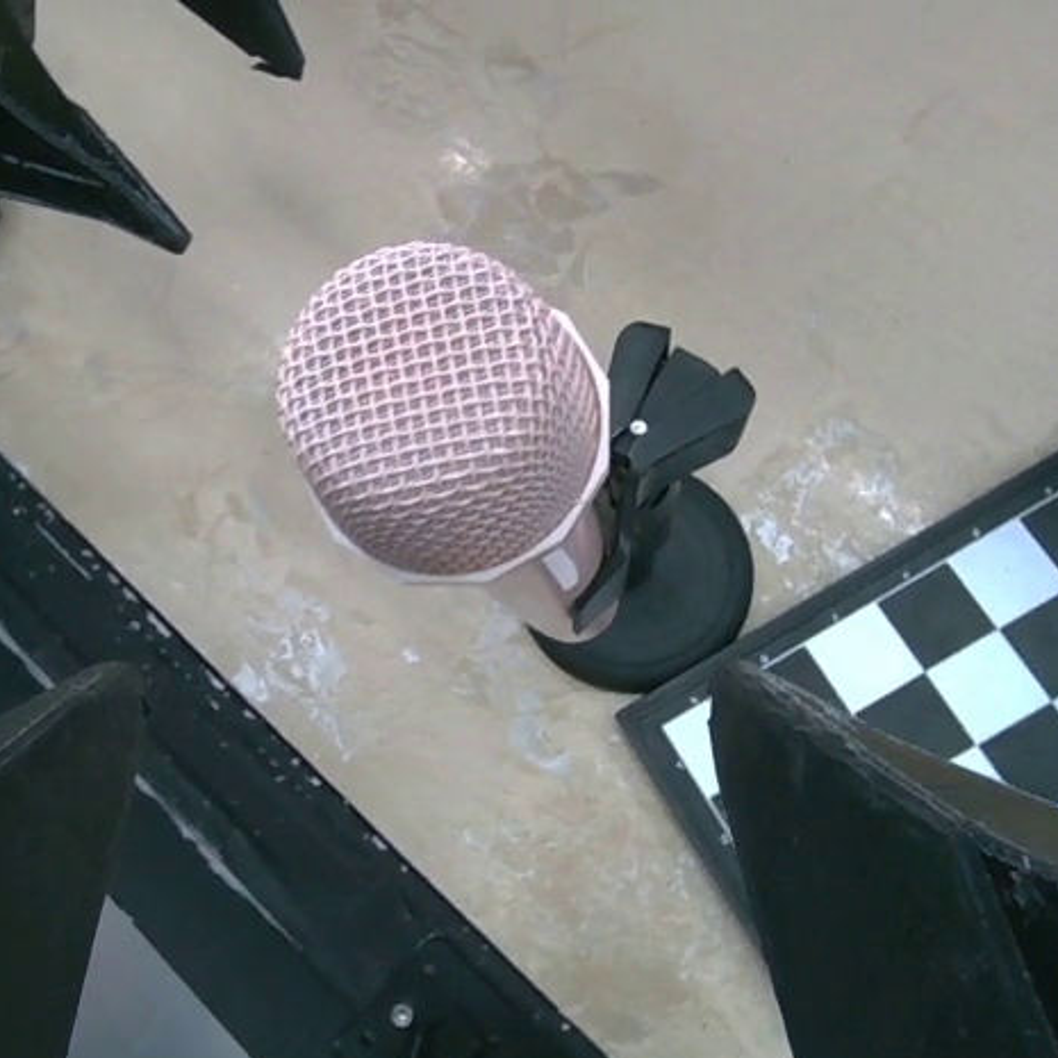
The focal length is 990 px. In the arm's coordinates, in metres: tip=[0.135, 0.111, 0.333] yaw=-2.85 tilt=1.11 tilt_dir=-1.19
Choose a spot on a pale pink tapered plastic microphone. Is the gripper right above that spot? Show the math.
Pale pink tapered plastic microphone: at (442, 376)
Where the gripper would land: (558, 810)
Gap right in the image ≈ 0.009 m (measured parallel to the ground, though from here the point appears left of the landing spot)
Gap up in the image ≈ 0.042 m
Image right, in the arm's axes = (cos(yaw), sin(yaw)) = (cos(-2.85), sin(-2.85)) = (-0.958, -0.287)
Image up, in the arm's axes = (-sin(yaw), cos(yaw)) = (0.287, -0.958)
Move = gap right × image right + gap up × image up = 0.009 × (-0.958, -0.287) + 0.042 × (0.287, -0.958) = (0.003, -0.043) m
Target = tip + move = (0.135, 0.111) + (0.003, -0.043) = (0.138, 0.068) m
Distance to move = √(0.003² + (-0.043)²) = 0.043 m
Lined up (within 0.02 m)? 0.043 ≥ 0.02, so no
